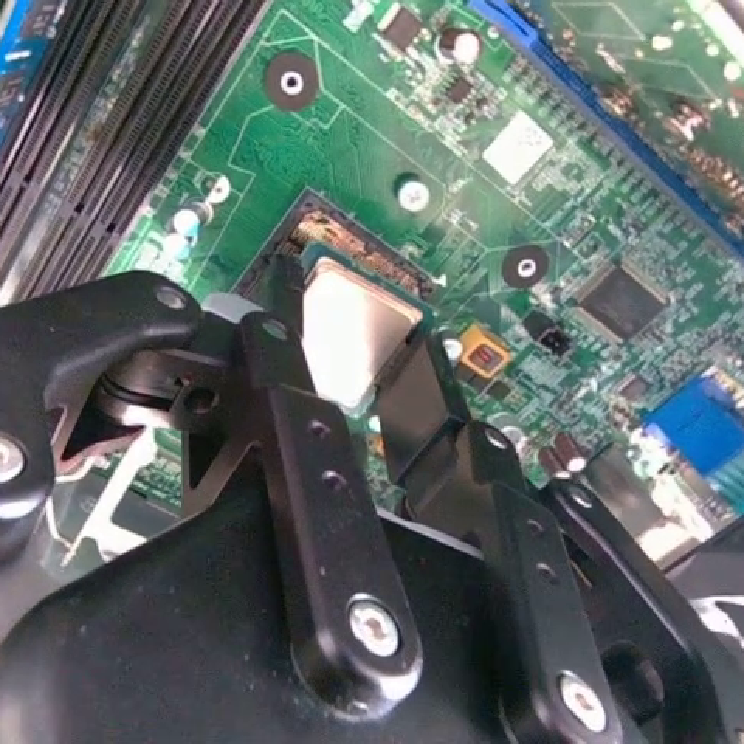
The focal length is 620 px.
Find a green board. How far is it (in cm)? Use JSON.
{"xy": [383, 120], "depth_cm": 14.0}
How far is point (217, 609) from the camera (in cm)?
6.6
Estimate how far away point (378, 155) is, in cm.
14.4
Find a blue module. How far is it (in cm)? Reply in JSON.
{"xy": [696, 422], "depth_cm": 17.3}
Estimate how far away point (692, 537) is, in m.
0.169
